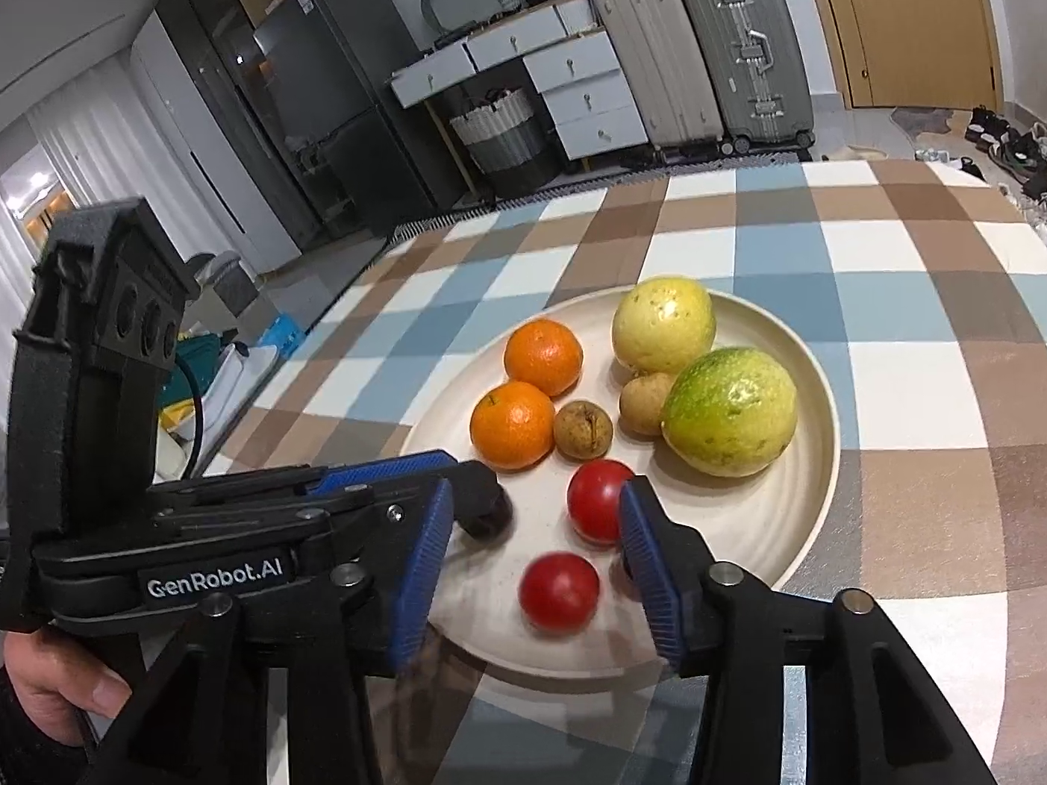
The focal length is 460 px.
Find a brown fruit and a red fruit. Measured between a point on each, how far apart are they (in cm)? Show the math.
Brown fruit: pixel (581, 423), depth ≈ 19.7 cm
Red fruit: pixel (594, 490), depth ≈ 16.3 cm
Gap across the image ≈ 2.1 cm
Depth gap = 19.7 − 16.3 = 3.4 cm
Total distance = √(gap across the image² + depth gap²) = √(2.1² + 3.4²) = 4.0 cm
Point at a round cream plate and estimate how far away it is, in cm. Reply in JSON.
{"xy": [764, 520], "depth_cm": 15.2}
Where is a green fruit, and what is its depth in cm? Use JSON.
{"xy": [730, 406], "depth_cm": 14.7}
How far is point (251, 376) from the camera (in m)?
0.790
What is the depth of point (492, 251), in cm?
44.5
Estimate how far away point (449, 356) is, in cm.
33.5
